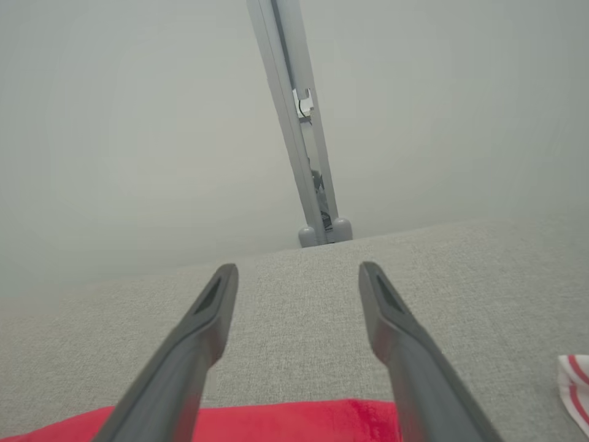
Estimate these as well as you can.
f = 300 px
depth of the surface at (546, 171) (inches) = 22.8
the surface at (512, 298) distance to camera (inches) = 8.8
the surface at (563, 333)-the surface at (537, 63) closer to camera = surface at (563, 333)
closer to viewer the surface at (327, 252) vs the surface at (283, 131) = surface at (327, 252)
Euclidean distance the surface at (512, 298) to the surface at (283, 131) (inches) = 17.9
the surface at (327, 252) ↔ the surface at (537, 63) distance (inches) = 19.0
